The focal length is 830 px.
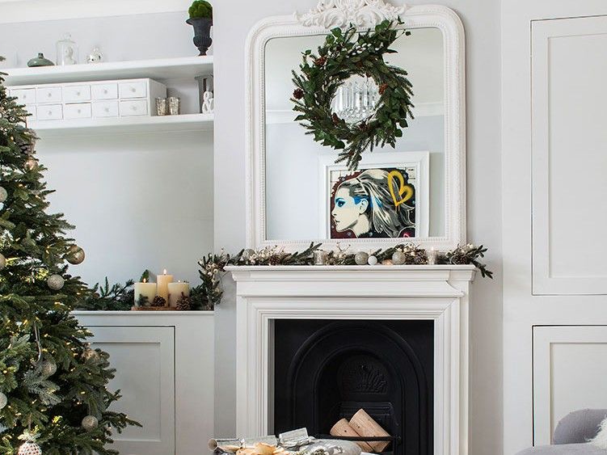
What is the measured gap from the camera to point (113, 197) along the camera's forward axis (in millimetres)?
4388

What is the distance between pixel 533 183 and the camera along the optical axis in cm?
349

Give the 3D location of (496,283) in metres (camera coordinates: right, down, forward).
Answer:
(0.83, 0.24, 3.56)

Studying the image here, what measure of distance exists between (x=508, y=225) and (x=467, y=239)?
0.63ft

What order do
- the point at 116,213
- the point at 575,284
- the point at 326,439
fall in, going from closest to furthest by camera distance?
the point at 326,439
the point at 575,284
the point at 116,213

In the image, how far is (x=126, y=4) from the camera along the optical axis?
4.35 m

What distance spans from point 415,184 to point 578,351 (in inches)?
38.1

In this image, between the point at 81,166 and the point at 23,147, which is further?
the point at 81,166

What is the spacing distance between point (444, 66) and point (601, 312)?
4.03 ft

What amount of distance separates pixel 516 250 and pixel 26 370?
2017 mm

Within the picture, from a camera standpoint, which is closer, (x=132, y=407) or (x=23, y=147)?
(x=23, y=147)

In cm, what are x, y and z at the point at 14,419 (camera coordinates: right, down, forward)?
(-100, 67, 286)

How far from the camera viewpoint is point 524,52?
353cm

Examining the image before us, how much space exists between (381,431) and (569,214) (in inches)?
48.5

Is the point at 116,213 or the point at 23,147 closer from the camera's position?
the point at 23,147

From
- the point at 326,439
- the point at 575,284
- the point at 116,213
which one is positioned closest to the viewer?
the point at 326,439

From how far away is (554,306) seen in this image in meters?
3.45

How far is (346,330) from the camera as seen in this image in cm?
371

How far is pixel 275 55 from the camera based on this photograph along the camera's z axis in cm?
379

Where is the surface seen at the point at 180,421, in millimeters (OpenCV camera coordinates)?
(-570, 900, 3837)

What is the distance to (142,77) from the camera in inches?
166

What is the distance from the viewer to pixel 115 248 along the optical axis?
436 centimetres

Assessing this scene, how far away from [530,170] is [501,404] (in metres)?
1.00
